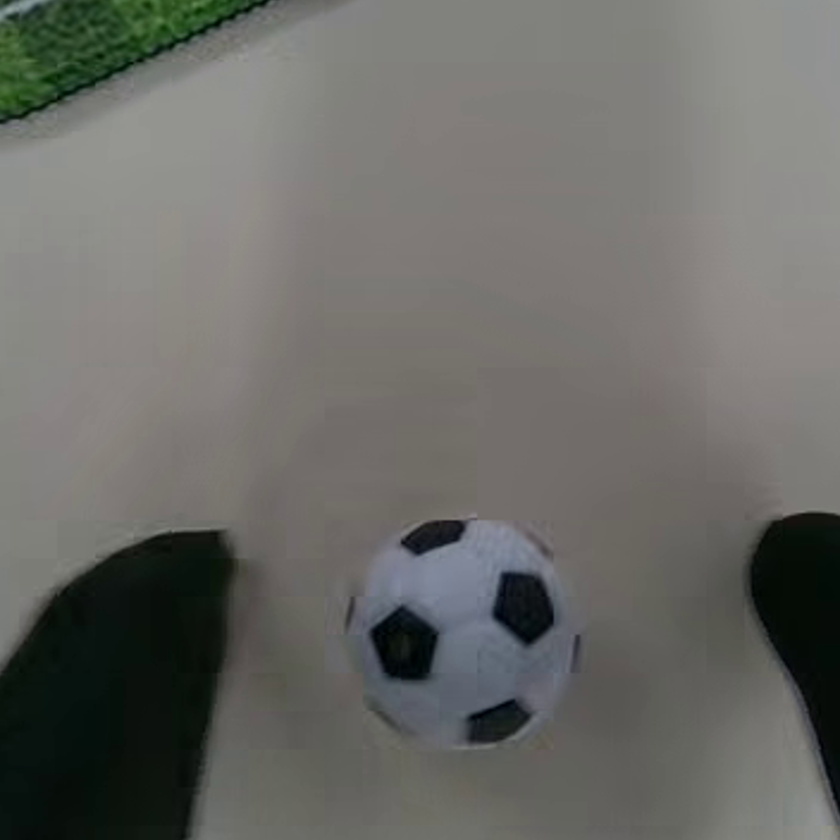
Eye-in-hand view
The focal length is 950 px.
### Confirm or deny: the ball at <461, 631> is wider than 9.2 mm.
yes

